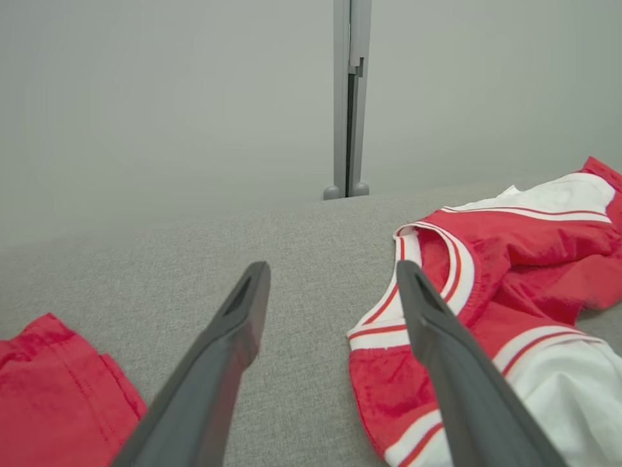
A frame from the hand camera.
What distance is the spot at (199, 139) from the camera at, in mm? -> 638 mm.
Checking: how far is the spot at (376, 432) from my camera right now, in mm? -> 149 mm.
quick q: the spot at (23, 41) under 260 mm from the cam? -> Nope.
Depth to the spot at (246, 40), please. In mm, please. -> 568 mm.
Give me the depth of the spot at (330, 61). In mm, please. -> 609 mm.
